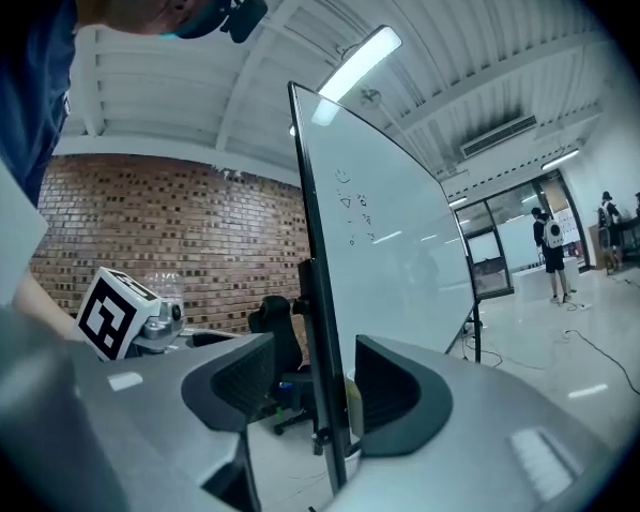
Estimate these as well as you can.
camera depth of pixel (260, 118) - 1.1 metres
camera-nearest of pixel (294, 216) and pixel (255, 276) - Pixel (255, 276)
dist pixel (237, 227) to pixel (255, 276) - 0.4 metres
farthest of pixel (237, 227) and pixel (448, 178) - Pixel (448, 178)
